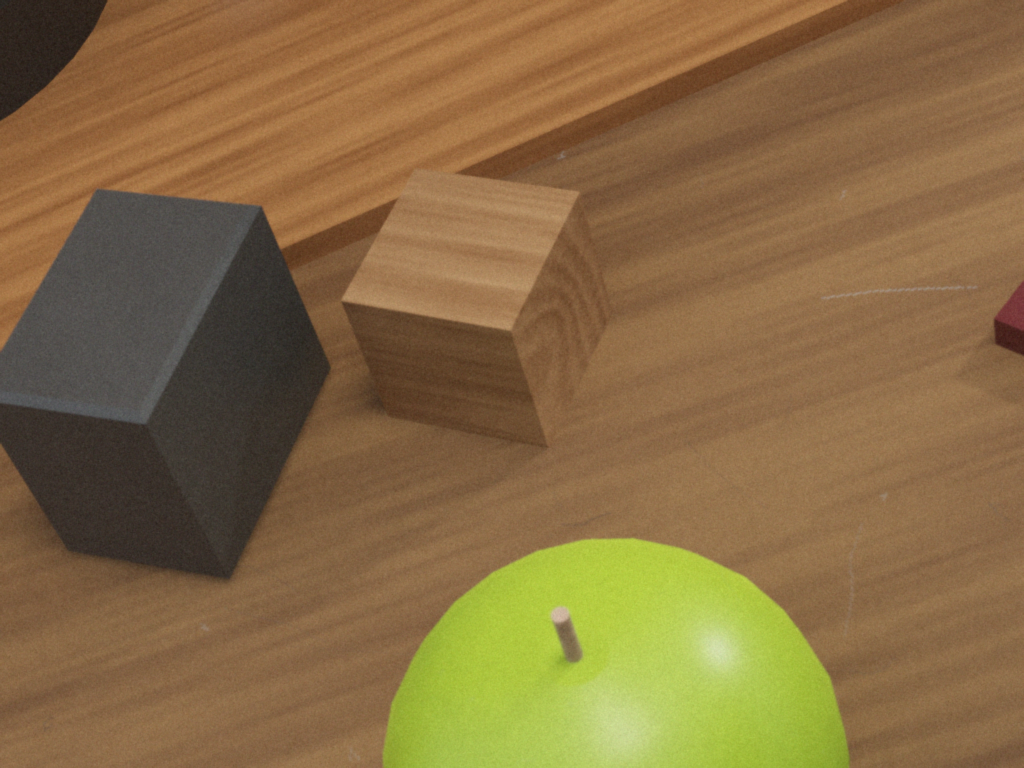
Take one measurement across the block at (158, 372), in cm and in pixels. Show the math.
True size ~ 7.4 cm
Edge pixels: (73, 551), (240, 203)
Apparent size = sqrt((240 - 73)**2 + (551 - 203)**2) = 386 px
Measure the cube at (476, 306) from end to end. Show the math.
True size ~ 4.7 cm
Edge pixels: (452, 429), (501, 181)
Apparent size = sqrt((501 - 452)**2 + (429 - 181)**2) = 253 px
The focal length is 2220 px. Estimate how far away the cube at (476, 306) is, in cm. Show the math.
Depth = focal length * true size / apparent size = 2220 * 4.7 / 253 = 41.2 cm
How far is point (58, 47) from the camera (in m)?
0.497
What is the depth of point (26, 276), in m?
0.459
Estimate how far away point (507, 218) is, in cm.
40.1
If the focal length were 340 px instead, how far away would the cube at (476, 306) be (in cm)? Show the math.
Depth = focal length * true size / apparent size = 340 * 4.7 / 253 = 6.3 cm
